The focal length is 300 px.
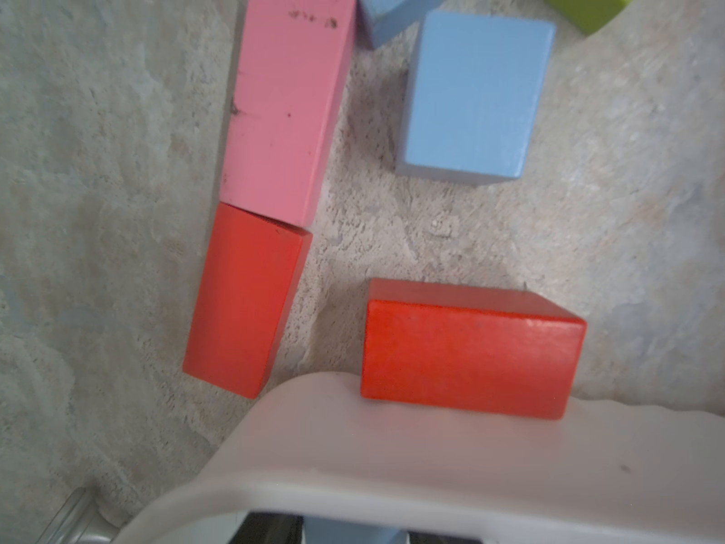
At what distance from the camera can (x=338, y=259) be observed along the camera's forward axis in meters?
0.107

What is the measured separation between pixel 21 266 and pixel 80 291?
0.080 ft

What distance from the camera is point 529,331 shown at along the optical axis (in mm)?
80

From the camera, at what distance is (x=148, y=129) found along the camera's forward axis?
10.4cm

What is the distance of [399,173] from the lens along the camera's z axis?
3.76 inches

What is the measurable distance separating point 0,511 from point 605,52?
308 mm

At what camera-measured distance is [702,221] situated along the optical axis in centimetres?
9.8

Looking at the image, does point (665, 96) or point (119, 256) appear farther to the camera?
point (119, 256)

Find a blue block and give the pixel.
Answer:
[350,536]

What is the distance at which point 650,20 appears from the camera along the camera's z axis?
90 millimetres

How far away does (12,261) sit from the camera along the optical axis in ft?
0.380

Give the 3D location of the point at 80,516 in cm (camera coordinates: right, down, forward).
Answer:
(-12.1, 9.8, 12.2)

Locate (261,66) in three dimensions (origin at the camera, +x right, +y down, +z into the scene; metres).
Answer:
(-0.028, -0.053, 0.085)

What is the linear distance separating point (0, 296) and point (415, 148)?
169mm

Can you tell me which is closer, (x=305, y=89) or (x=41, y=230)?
(x=305, y=89)

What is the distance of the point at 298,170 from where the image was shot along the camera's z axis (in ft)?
0.293

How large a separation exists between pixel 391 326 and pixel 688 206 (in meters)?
0.101
